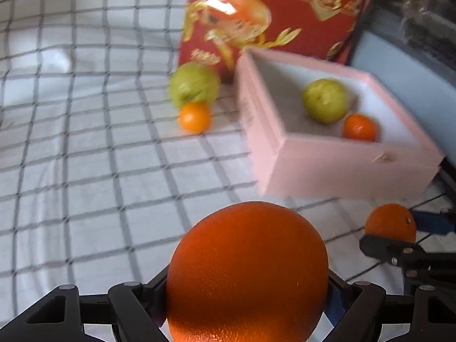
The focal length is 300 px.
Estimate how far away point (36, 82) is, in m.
0.27
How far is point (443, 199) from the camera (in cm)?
32.4
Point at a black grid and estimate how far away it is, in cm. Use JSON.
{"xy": [47, 142], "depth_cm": 25.0}
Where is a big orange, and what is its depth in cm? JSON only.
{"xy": [247, 273], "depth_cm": 9.8}
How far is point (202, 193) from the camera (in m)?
0.25
